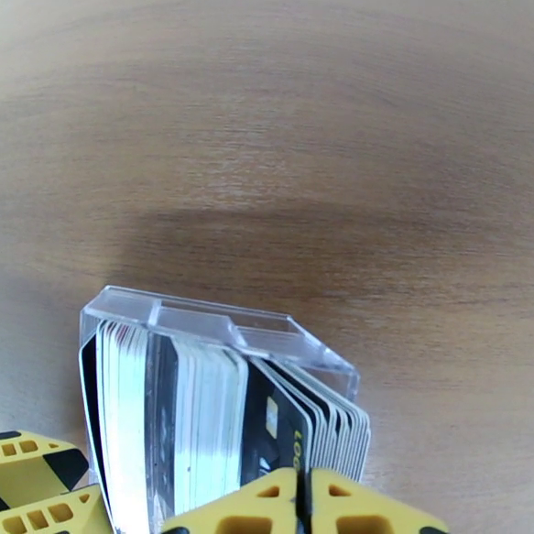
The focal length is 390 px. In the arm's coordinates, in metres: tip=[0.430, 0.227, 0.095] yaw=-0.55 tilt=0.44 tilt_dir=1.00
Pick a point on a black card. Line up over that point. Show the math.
Black card: at (279, 435)
Spot straight below the gripper: (326, 466)
Error right in the picture ≈ -0.012 m
Error up in the picture ≈ 0.007 m
Picture right, in the arm's axes = (cos(yaw), sin(yaw)) = (cos(-0.55), sin(-0.55)) = (0.853, -0.523)
Picture up, in the arm's axes = (-sin(yaw), cos(yaw)) = (0.523, 0.853)
Move = error right × picture right + error up × picture up = -0.012 × (0.853, -0.523) + 0.007 × (0.523, 0.853) = (-0.007, 0.012) m
Target = tip + move = (0.430, 0.227) + (-0.007, 0.012) = (0.423, 0.239) m
Distance to move = √((-0.007)² + 0.012²) = 0.014 m
Lined up to begin with (within 0.02 m)? 0.014 < 0.02, so yes
